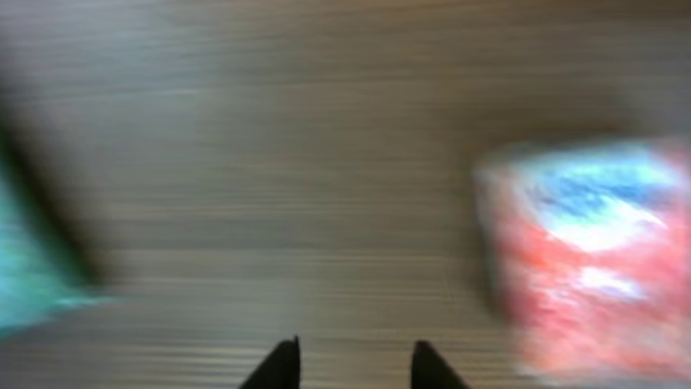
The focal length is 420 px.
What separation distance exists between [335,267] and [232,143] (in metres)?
0.063

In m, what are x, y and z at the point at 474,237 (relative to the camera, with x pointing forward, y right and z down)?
(0.152, 0.047, 0.016)

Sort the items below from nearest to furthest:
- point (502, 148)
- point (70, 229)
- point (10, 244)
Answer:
point (502, 148) < point (10, 244) < point (70, 229)

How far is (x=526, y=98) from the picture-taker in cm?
13.6

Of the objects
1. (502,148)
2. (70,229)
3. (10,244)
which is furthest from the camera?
(70,229)

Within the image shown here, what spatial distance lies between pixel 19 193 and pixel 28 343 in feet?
0.303

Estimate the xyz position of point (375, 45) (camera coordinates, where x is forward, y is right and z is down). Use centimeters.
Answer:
(14.1, 1.0, -5.0)

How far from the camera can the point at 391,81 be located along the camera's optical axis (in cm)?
14.3

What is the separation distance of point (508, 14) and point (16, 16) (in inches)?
7.13

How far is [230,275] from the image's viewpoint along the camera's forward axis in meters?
0.177

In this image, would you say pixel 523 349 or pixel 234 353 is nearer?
pixel 523 349

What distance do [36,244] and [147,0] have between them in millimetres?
104

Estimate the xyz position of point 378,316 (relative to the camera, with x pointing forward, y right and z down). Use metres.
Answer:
(0.169, 0.014, 0.050)

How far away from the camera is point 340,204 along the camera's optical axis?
15.9cm

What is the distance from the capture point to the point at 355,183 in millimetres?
156

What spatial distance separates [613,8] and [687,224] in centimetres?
7.5

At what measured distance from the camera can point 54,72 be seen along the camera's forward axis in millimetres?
167

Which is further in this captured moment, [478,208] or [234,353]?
[234,353]

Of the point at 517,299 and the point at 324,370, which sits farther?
the point at 324,370

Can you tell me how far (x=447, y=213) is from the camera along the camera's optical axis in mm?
152

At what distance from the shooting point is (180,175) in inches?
6.64

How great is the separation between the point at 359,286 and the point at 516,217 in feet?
0.215

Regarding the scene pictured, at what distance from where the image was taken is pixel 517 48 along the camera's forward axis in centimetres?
13.3
